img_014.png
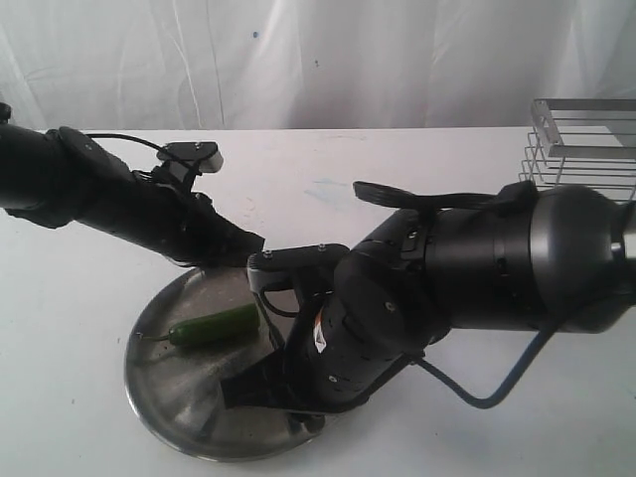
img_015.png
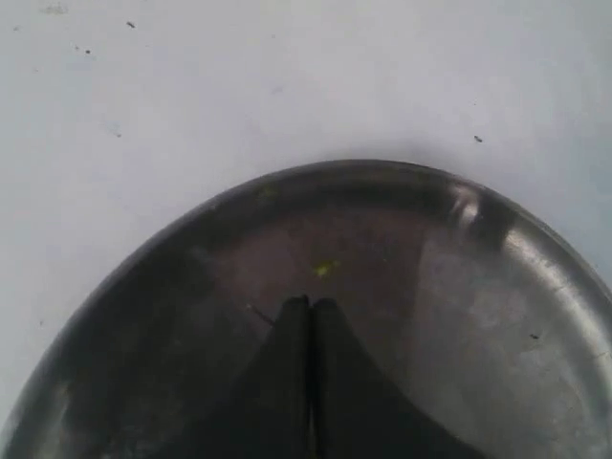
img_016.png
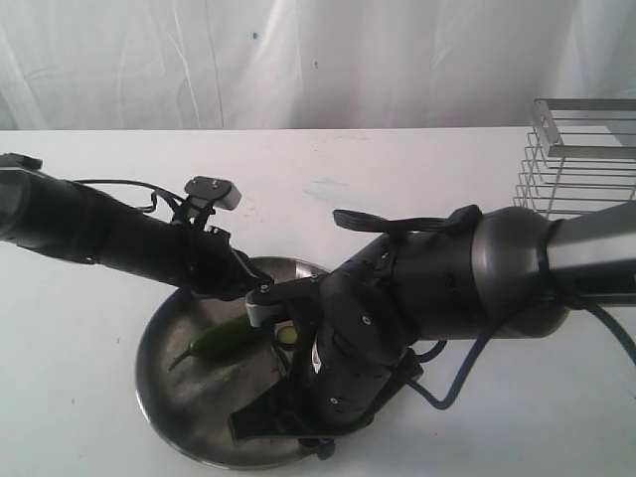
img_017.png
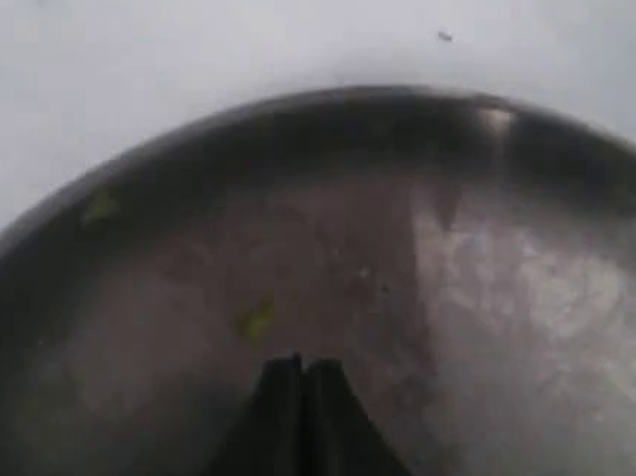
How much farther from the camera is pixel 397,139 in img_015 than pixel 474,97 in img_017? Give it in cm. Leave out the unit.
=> 3.4
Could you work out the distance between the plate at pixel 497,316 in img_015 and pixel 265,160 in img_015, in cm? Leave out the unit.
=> 11.9
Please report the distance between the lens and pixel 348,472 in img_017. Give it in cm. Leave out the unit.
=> 8.3
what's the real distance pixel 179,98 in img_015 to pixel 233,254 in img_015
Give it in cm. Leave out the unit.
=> 7.3
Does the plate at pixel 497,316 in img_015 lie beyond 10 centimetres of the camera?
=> yes
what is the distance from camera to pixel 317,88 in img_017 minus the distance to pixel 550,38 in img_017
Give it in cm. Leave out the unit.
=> -3.7
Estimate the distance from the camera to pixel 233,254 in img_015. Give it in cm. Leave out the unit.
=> 17.8
